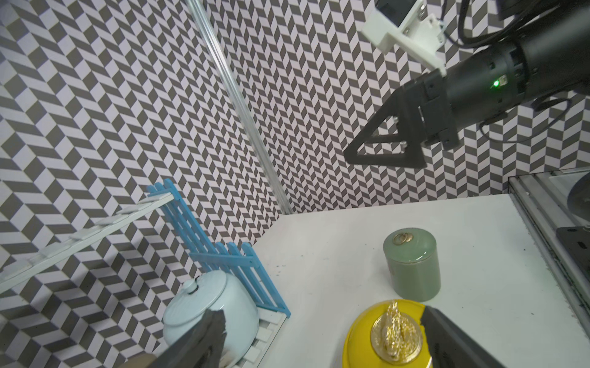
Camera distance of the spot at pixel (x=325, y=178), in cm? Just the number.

75.9

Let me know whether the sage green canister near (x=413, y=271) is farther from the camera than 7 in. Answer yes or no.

Yes.

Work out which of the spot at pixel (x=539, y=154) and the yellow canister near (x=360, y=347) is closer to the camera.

yellow canister near (x=360, y=347)

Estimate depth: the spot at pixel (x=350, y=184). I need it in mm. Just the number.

727

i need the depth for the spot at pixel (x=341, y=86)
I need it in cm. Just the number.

58.7

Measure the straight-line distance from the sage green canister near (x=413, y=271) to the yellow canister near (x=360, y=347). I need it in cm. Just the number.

14.7

